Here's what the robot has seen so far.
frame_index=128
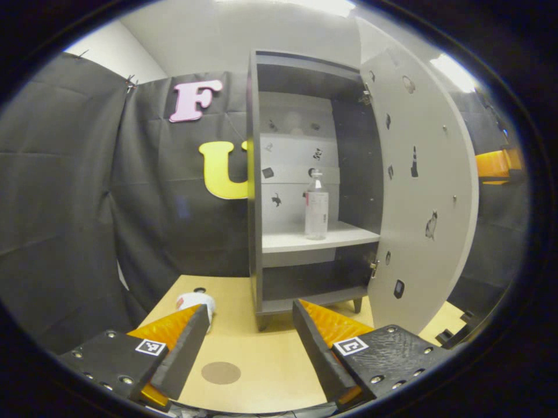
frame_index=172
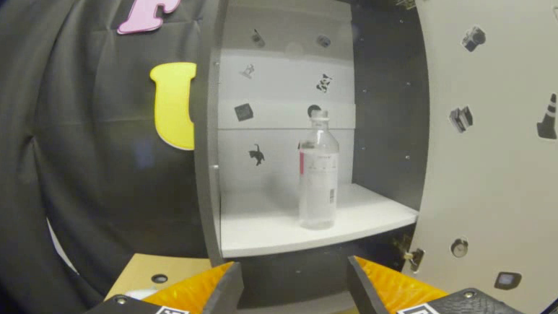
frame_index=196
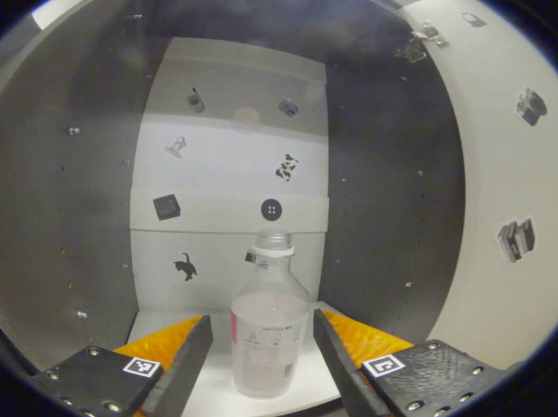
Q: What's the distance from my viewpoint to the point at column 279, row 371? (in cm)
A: It's 15.0 centimetres away.
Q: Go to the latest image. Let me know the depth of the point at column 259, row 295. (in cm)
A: I'd say 15.2 centimetres.
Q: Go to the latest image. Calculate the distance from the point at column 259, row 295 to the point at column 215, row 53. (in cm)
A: I'd say 49.2 centimetres.
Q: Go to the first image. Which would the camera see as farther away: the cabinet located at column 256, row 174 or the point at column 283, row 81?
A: I'd go with the point at column 283, row 81.
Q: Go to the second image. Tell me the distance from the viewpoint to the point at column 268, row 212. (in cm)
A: About 43.8 centimetres from the camera.
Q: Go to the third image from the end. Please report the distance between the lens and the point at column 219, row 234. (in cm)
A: Maybe 84.2 centimetres.
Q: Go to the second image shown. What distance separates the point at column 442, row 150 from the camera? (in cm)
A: The camera is 31.7 centimetres from the point at column 442, row 150.
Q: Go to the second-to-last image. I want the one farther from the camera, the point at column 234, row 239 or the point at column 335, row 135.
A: My answer is the point at column 335, row 135.
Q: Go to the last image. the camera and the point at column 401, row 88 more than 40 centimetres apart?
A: No
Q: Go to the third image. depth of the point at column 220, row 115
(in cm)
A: Estimated at 36.2 centimetres.
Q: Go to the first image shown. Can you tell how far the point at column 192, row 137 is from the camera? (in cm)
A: I'd estimate 79.1 centimetres.
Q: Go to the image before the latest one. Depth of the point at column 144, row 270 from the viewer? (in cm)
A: 61.8 centimetres, roughly.
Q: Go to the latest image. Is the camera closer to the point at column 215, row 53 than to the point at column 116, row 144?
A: No
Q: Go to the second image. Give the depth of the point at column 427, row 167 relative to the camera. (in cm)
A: The point at column 427, row 167 sits about 35.7 centimetres away.
